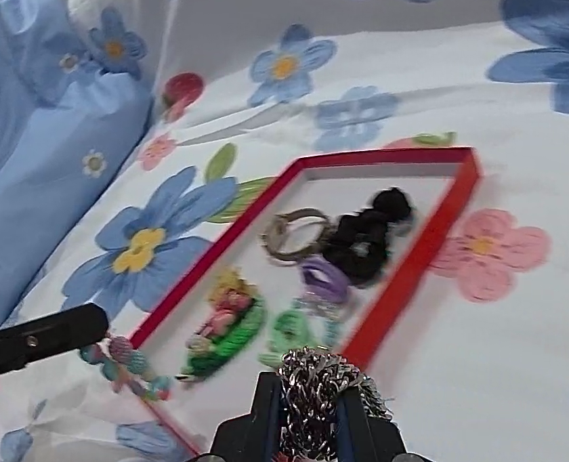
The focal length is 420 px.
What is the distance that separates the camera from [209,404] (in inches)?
10.78

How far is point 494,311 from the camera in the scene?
0.215 metres

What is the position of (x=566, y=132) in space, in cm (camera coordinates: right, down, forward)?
(22.9, -8.8, 28.0)

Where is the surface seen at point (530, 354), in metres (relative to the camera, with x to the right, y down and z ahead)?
(0.128, 0.062, 0.184)

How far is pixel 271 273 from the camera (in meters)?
0.359

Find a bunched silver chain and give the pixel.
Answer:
(311, 409)

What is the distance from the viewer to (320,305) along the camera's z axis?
28.8 centimetres

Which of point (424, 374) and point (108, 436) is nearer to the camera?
point (424, 374)

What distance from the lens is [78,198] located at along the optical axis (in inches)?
26.52

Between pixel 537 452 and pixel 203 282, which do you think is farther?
pixel 203 282

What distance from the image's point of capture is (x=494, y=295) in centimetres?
22.4

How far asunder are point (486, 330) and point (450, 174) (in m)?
0.156

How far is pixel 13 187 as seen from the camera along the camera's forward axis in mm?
635

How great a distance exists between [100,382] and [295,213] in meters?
0.245

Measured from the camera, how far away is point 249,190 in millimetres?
478

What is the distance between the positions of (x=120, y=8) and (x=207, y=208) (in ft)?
1.598

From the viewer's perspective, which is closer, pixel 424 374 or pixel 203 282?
pixel 424 374

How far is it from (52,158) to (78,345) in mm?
611
